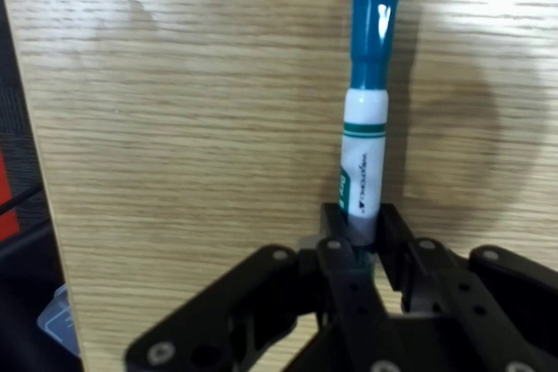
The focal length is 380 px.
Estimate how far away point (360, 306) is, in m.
0.09
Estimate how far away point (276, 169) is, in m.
0.19
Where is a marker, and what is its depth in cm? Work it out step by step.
Location: (366, 150)
Endpoints: (344, 120), (385, 124)
Apparent span = √((385 − 344)² + (124 − 120)²) = 41 px
True span ≈ 1.6 cm
Depth = focal length × true span / apparent span = 380 × 1.6 / 41 = 14.8 cm
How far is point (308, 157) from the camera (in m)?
0.18
